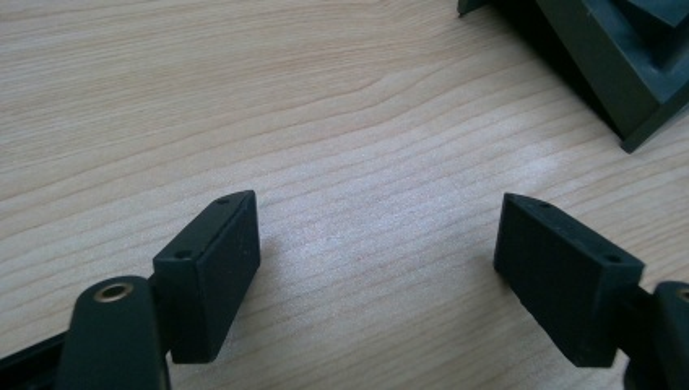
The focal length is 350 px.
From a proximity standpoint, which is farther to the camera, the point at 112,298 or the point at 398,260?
the point at 398,260

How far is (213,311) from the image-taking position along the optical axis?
0.221 feet

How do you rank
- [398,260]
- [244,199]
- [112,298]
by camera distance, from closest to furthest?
1. [112,298]
2. [244,199]
3. [398,260]

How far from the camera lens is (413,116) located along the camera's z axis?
137 mm

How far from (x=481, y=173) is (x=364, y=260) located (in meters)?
0.053

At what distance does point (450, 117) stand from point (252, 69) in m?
0.083

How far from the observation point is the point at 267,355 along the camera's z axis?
0.097 meters

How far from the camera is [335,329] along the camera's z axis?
10.1 centimetres

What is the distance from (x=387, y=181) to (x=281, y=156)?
0.039 metres

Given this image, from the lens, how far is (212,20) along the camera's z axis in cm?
16.1

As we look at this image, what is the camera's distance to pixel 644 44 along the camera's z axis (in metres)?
0.121

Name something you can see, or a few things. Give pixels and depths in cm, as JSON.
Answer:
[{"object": "basket", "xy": [618, 65], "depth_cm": 12.3}]

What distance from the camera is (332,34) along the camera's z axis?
0.158m

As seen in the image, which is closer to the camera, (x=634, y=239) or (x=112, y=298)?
(x=112, y=298)

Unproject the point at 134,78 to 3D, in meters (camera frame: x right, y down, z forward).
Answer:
(-0.087, -0.048, 0.144)

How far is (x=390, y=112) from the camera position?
0.450 feet

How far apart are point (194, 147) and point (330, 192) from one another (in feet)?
0.176

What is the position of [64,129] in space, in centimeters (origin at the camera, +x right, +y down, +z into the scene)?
(-10.6, -2.5, 13.2)
